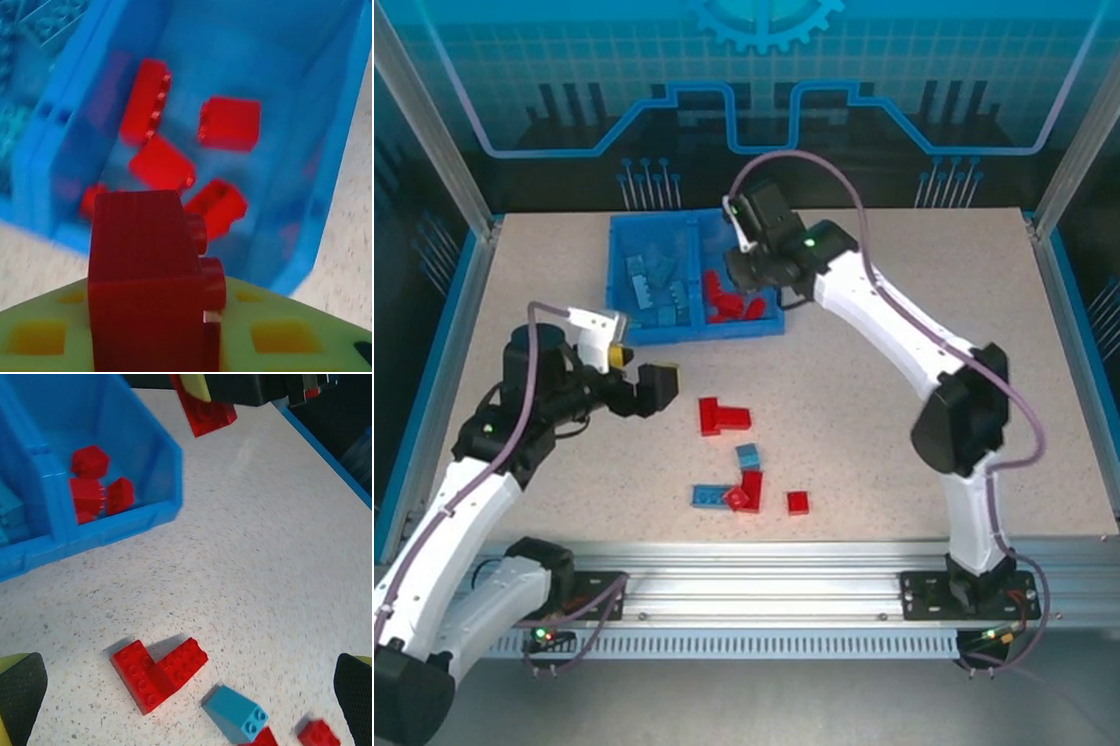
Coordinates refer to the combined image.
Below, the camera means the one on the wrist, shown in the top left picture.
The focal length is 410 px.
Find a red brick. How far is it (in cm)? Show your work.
Location: (151, 293)
Endpoints: (88, 291), (225, 291)
Size in pixels = 225 − 88 = 137 px
Physical size ≈ 2.4 cm
Distance from the camera = focal length × physical size / size in pixels = 410 × 2.4 / 137 = 7.2 cm
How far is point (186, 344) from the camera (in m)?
0.071
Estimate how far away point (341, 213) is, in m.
0.314
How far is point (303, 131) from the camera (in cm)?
27.1
